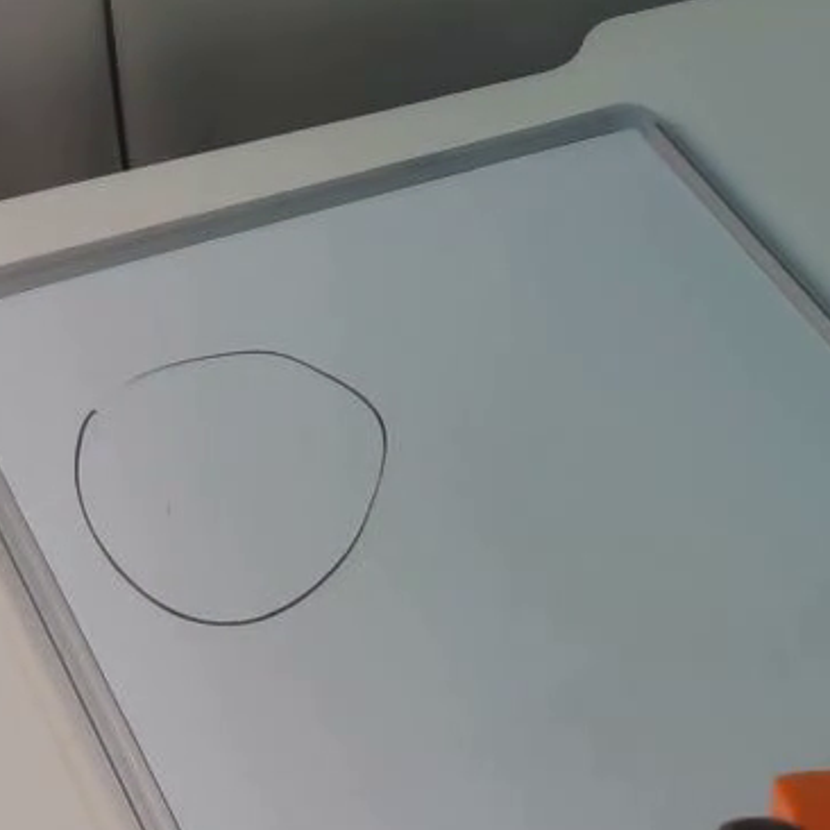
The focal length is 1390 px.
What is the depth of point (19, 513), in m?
0.540
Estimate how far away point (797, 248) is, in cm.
71.4
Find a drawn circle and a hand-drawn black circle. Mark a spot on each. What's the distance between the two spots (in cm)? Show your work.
Drawn circle: at (227, 470), depth ≈ 56.5 cm
Hand-drawn black circle: at (248, 352), depth ≈ 60.4 cm
Gap across the image ≈ 5.3 cm
Depth gap = 60.4 - 56.5 = 3.9 cm
Straight-line distance = √(gap across the image² + depth gap²) = √(5.3² + 3.9²) = 6.6 cm
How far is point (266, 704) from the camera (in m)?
0.507
